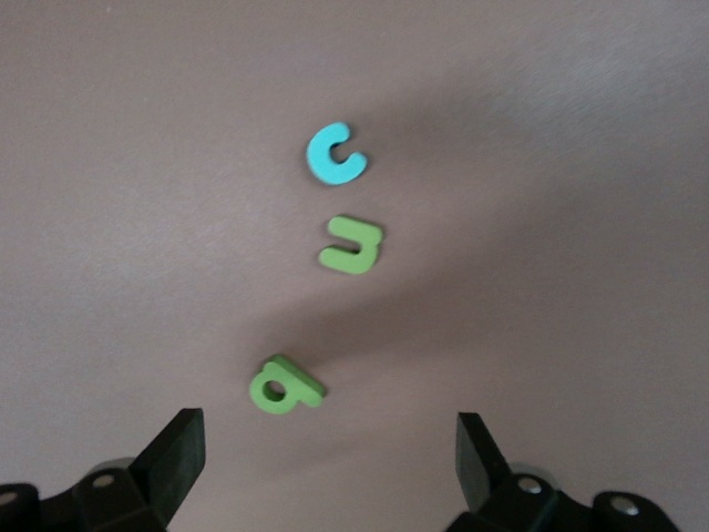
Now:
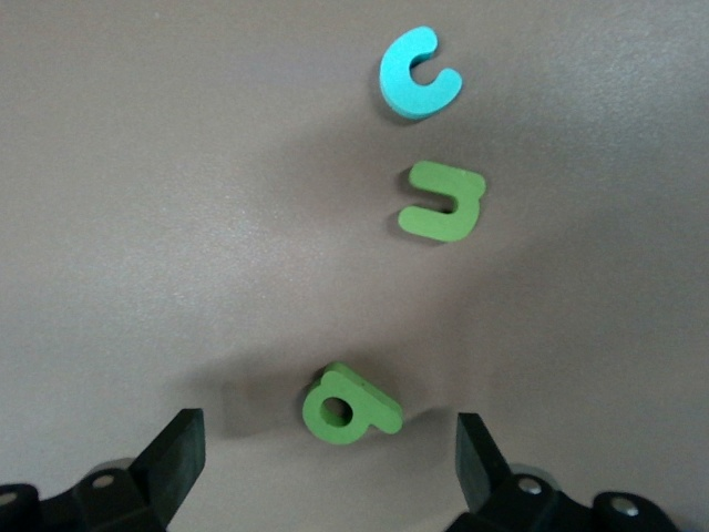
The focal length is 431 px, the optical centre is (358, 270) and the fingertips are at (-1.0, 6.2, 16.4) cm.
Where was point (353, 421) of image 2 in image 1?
[286, 397]
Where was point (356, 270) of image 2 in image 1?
[290, 290]
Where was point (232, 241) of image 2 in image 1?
[200, 265]
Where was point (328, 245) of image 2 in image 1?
[270, 271]
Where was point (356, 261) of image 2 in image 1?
[290, 283]
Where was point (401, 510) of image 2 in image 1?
[319, 460]
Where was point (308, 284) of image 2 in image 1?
[256, 298]
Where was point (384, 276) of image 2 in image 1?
[310, 294]
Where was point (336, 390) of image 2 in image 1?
[274, 376]
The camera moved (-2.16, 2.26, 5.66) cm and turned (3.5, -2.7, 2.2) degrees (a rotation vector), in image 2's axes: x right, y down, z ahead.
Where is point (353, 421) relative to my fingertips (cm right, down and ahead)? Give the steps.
Match in image 1: (286, 397)
Lens distortion: small
Corrected for the turn = (286, 397) rotated by (-3.5, 2.7, -2.2) degrees = (311, 428)
Shift in x = 311 - 353 = -42 px
Pixels from centre = 311 - 358 = -47 px
Depth = (focal length × move right - pixels from centre × move ahead) / shift = (431 × (-2.16) - (-47) × 5.66) / (-42) = (-930.96 - (-266.02)) / (-42) = -664.94 / (-42) = 15.8 cm
Right of the camera = (x - centre x) × depth / focal length = (353 - 358) × 15.8 / 431 = -0.2 cm
Down from the camera = (y - centre y) × depth / focal length = (421 - 270) × 15.8 / 431 = 5.5 cm
Offset = (right, down, depth) - fingertips = (-0.2, 5.5, 15.8) - (-1.0, 6.2, 16.4) = (0.8, -0.7, -0.6) cm
If I closed now, would that point be between the fingertips? yes
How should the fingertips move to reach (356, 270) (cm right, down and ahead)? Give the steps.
Match in image 1: (290, 290)
Lens distortion: small
Corrected for the turn = (290, 290) rotated by (-3.5, 2.7, -2.2) degrees = (312, 318)
Shift in y = 318 - 270 = 48 px
Pixels from centre = 318 - 270 = 48 px
Depth = (focal length × move down - pixels from centre × move ahead) / shift = (431 × 2.26 - 48 × 5.66) / 48 = (974.06 - 271.68) / 48 = 702.38 / 48 = 14.6 cm
Right of the camera = (x - centre x) × depth / focal length = (356 - 358) × 14.6 / 431 = -0.1 cm
Down from the camera = (y - centre y) × depth / focal length = (270 - 270) × 14.6 / 431 = 0.0 cm
Offset = (right, down, depth) - fingertips = (-0.1, 0.0, 14.6) - (-1.0, 6.2, 16.4) = (0.9, -6.2, -1.8) cm
If I closed now, would that point be between the fingertips? no
